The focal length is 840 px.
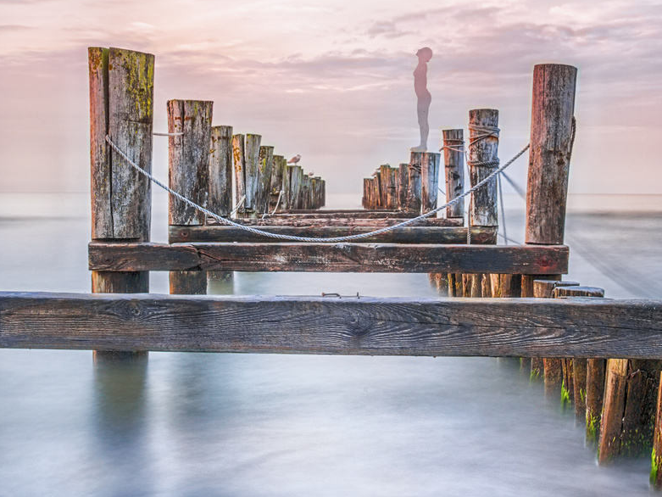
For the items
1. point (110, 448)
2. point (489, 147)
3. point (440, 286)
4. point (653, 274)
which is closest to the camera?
point (110, 448)

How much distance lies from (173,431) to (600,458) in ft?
8.49

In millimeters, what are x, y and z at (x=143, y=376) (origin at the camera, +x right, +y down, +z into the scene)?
(-1458, 991, 6595)

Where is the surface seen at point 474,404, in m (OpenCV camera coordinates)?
(1.01, 1.09, 5.95)

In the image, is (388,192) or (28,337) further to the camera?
(388,192)

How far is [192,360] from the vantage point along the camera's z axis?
726cm

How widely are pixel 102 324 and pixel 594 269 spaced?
56.6ft

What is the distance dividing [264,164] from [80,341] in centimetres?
1124

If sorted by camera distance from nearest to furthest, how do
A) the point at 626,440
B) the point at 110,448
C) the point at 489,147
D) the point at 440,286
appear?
the point at 626,440
the point at 110,448
the point at 489,147
the point at 440,286

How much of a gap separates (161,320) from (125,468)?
6.11ft

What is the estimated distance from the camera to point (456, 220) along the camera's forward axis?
9.93 meters

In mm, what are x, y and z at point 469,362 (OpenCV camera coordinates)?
(1197, 987, 7323)

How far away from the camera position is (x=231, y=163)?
1025 cm

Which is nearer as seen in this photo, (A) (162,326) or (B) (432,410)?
(A) (162,326)

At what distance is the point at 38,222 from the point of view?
35433 millimetres

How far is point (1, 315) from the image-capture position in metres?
3.15

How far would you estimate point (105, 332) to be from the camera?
3201mm

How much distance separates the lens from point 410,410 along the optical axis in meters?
5.84

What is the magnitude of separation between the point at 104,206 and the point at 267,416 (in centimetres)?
178

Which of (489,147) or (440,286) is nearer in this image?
(489,147)

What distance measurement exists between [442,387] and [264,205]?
7.65 metres

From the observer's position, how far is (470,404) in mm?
5932

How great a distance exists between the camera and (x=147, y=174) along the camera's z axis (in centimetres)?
529
